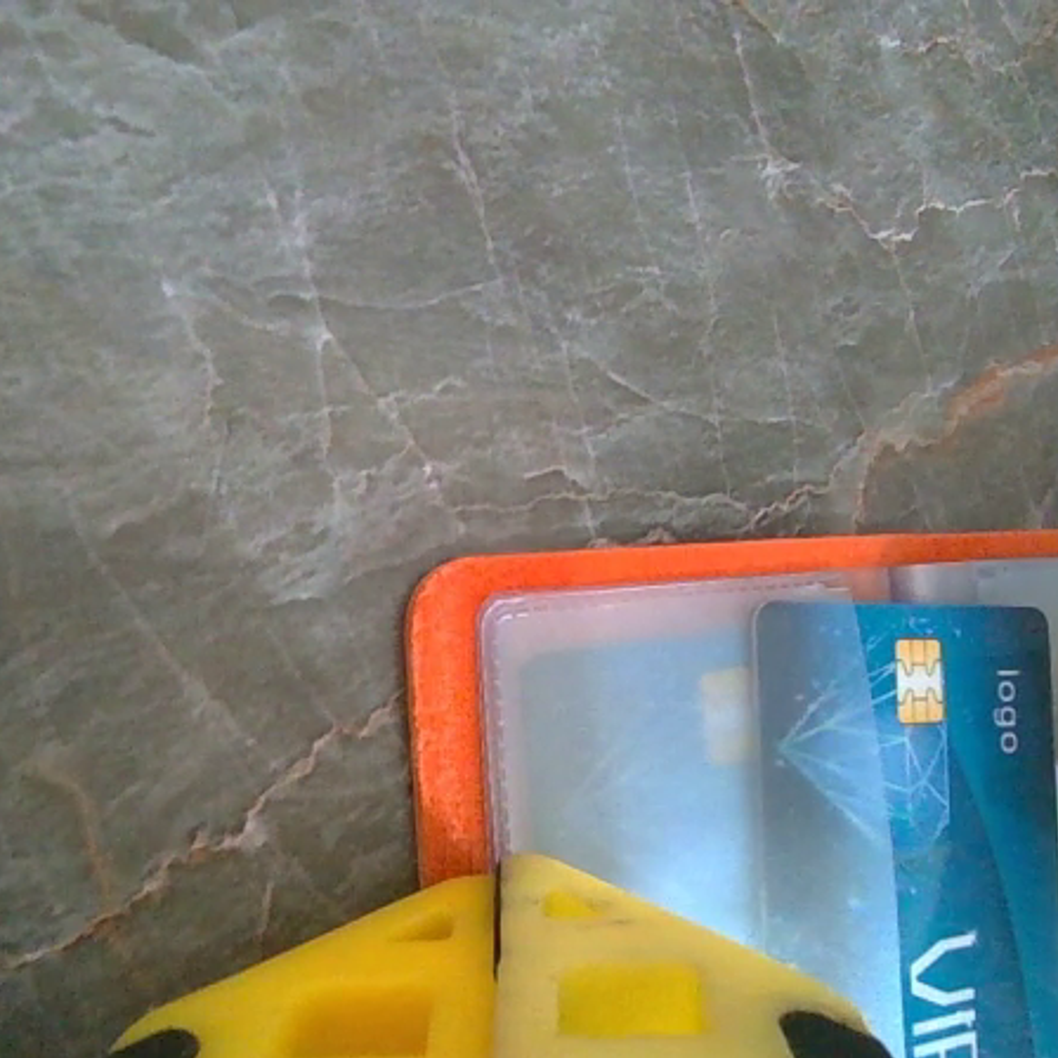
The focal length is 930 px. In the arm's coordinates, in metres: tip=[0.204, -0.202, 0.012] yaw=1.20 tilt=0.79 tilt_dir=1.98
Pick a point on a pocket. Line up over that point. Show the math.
Pocket: pixel (643, 792)
Where the gripper would land: (487, 902)
Offset right in the picture ≈ 0.019 m
Offset up in the picture ≈ 0.009 m
Picture right, in the arm's axes = (cos(yaw), sin(yaw)) = (cos(1.20), sin(1.20)) = (0.362, 0.932)
Picture up, in the arm's axes = (-sin(yaw), cos(yaw)) = (-0.932, 0.362)
Move = offset right · picture right + offset up · picture up = 0.019 · (0.362, 0.932) + 0.009 · (-0.932, 0.362) = (-0.002, 0.021) m
Target = tip + move = (0.204, -0.202) + (-0.002, 0.021) = (0.202, -0.181) m
Distance to move = √((-0.002)² + 0.021²) = 0.021 m
Lined up before moving (within 0.02 m)? 0.021 ≥ 0.02, so no
